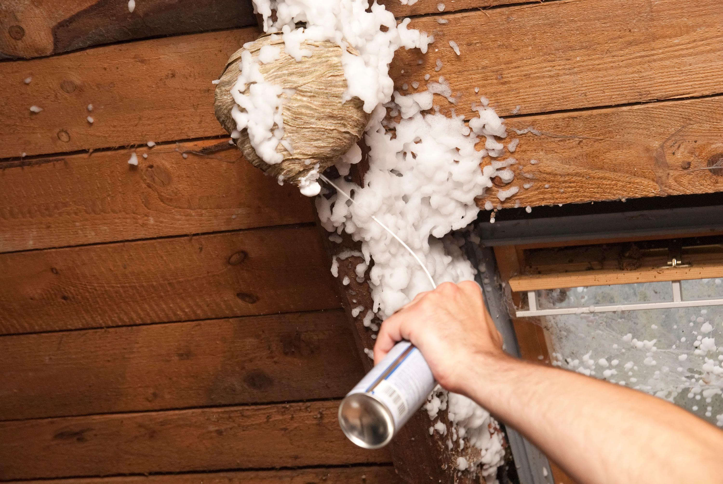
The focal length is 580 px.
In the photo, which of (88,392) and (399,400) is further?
(88,392)

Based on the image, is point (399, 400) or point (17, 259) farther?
point (17, 259)

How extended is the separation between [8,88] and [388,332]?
0.84 metres

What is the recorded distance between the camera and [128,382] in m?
1.33

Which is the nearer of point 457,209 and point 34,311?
point 457,209

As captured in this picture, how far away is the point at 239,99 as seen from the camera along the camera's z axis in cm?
73

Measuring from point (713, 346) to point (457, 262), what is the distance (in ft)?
1.73

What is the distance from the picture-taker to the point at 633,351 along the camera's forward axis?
1.16 meters

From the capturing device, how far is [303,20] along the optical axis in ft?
2.54

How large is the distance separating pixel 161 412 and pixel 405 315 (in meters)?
0.88

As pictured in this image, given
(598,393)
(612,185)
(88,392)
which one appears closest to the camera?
(598,393)

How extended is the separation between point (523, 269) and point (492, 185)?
0.27m

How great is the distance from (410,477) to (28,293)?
2.88 feet

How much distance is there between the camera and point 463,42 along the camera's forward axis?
861mm

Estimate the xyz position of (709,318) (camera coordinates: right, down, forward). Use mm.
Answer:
(660, 144, 1097)

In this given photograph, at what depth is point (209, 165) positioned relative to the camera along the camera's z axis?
1044 mm

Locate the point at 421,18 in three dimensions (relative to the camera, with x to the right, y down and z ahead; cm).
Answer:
(9, -33, 85)

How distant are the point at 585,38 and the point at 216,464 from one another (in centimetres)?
121

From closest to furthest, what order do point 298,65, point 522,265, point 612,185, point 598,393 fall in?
point 598,393 → point 298,65 → point 612,185 → point 522,265

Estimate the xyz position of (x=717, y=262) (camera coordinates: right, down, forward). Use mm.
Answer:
(630, 37, 1025)

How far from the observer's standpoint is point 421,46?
2.81 feet

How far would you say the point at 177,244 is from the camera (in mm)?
1134

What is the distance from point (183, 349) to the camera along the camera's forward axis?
49.9 inches
